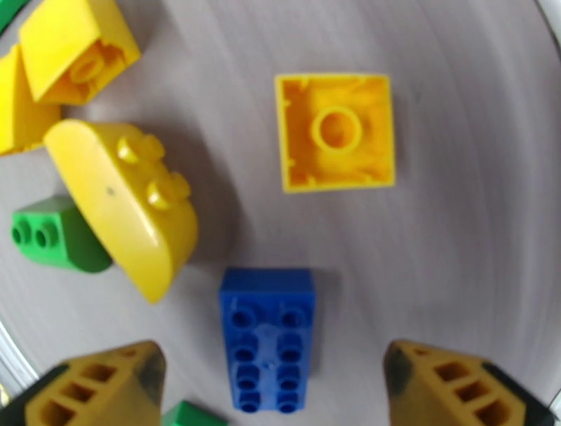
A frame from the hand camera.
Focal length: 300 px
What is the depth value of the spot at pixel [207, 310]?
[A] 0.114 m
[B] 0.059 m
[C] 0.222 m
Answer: A
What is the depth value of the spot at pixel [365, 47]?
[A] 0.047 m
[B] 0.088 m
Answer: B
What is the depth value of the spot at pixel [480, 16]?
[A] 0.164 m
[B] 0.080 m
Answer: B
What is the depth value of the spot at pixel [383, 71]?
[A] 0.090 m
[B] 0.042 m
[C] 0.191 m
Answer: A
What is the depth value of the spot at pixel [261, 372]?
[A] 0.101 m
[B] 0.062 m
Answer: A
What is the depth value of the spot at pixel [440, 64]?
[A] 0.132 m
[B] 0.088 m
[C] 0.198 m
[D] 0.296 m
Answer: B
